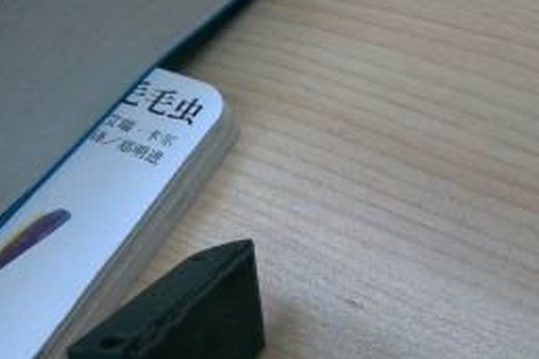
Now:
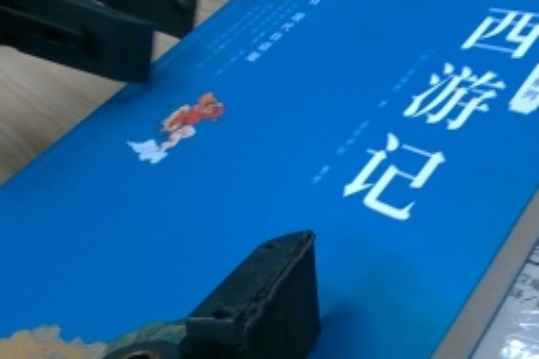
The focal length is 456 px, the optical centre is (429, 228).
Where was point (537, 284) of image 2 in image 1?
[126, 125]
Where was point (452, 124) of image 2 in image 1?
out of view
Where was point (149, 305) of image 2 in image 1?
out of view
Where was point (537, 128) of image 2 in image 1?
out of view
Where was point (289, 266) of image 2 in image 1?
on the gripper
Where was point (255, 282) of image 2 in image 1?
on the gripper
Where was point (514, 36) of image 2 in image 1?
out of view
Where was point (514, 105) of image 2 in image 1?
out of view
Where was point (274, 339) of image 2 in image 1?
on the gripper
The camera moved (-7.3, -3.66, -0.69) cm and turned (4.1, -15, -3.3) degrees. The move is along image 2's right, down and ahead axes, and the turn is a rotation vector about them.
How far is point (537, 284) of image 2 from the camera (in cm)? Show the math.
Same point in image 1: (126, 125)
Lens distortion: small
Corrected for the turn = (126, 125) rotated by (-4.1, 15, 3.3) degrees = (283, 157)
Shift in x = 283 - 537 = -254 px
Pixels from centre = 283 - 429 = -146 px
Depth = (focal length * move right - pixels from centre * move ahead) / shift = (456 * (-7.3) - (-146) * (-0.69)) / (-254) = (-3328.8 - 100.74) / (-254) = -3429.54 / (-254) = 13.5 cm
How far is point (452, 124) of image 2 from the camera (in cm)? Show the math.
Same point in image 1: out of view, so can't triangulate
Depth: about 12.9 cm
